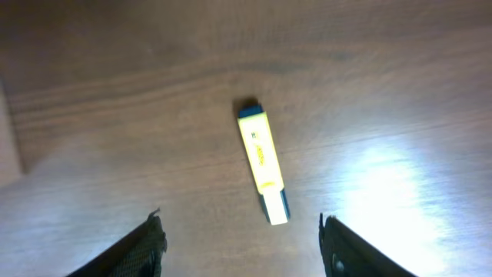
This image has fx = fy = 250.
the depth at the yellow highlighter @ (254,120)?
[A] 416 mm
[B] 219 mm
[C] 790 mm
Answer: [B] 219 mm
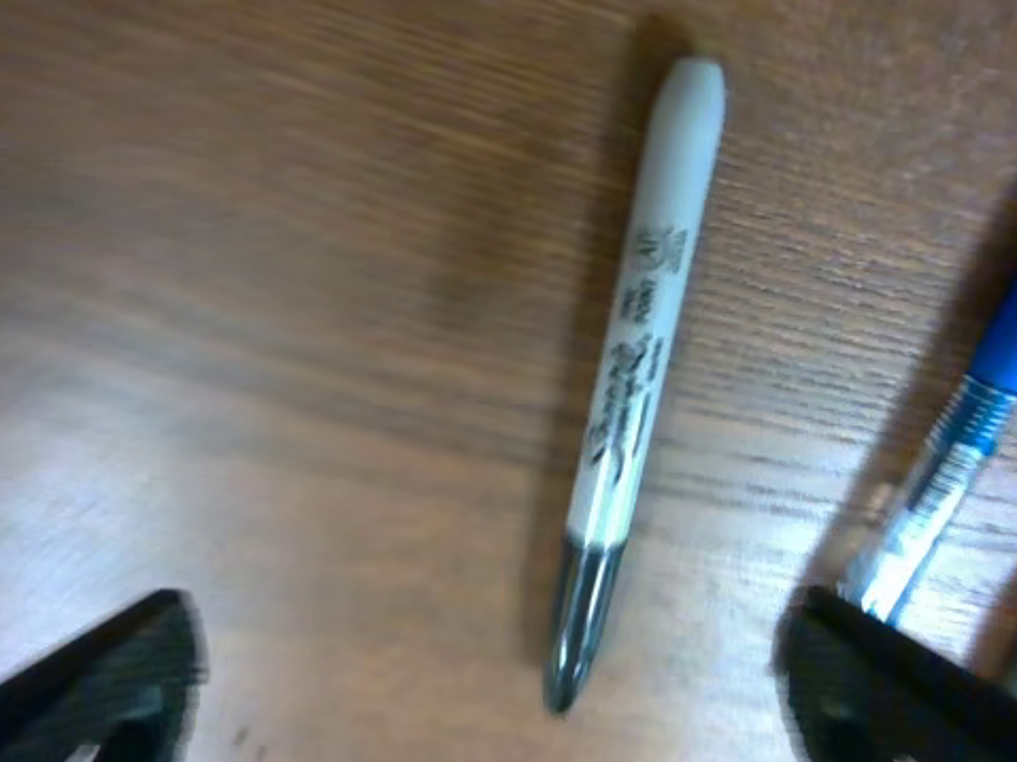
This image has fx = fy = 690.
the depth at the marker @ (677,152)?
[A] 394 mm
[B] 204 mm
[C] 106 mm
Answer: [C] 106 mm
